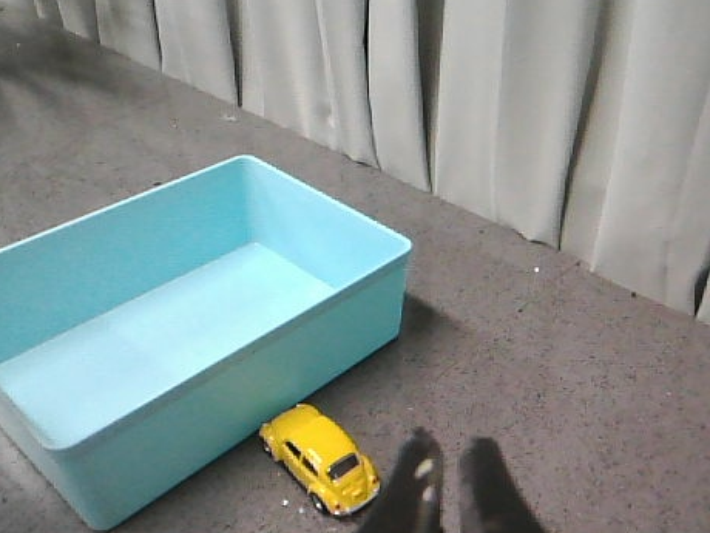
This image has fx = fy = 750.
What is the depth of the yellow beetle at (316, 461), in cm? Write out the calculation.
Real span ≈ 4.7 cm
Edges: (297, 479), (347, 436)
Span in pixels = sqrt((347 - 297)^2 + (479 - 436)^2) = 66 px
Depth = focal length * real span / span in pixels = 750 * 4.7 / 66 = 53.4 cm
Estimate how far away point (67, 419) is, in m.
0.601
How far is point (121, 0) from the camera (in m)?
1.169
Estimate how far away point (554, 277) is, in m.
0.785
